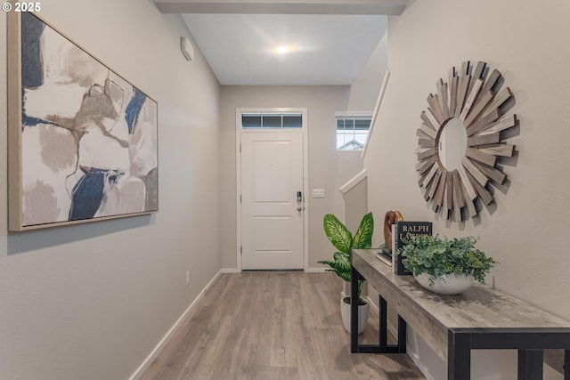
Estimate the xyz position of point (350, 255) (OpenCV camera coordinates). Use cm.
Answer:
(51, 51, 221)

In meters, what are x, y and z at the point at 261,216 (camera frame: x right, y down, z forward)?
(-0.34, 0.39, 4.12)

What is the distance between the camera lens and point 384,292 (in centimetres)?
146

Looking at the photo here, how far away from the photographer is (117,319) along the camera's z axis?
60.8 inches

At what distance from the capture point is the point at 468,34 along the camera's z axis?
1.36 m

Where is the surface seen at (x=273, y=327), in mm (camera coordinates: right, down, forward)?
(-95, 1167, 2418)

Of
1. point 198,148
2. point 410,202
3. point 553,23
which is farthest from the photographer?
point 198,148

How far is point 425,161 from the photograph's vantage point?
1.73 m

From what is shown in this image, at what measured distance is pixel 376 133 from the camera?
259cm

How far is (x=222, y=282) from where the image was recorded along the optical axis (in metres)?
3.64

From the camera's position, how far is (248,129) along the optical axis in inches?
162

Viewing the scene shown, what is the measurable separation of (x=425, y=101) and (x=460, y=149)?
512 millimetres

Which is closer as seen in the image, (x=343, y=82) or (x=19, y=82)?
(x=19, y=82)

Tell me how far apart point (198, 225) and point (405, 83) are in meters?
2.34

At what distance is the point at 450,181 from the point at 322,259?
2.88m

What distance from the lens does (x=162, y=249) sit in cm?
211

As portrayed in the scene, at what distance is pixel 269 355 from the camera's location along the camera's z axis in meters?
2.01

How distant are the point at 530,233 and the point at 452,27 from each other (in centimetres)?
111

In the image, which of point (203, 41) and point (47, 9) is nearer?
point (47, 9)

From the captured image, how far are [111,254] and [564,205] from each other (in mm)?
1923

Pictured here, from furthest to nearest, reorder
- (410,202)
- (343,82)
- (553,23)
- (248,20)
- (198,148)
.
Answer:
(343,82) > (198,148) > (248,20) > (410,202) > (553,23)

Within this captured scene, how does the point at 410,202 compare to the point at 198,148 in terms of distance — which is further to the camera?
the point at 198,148

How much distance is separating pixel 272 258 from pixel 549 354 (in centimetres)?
339
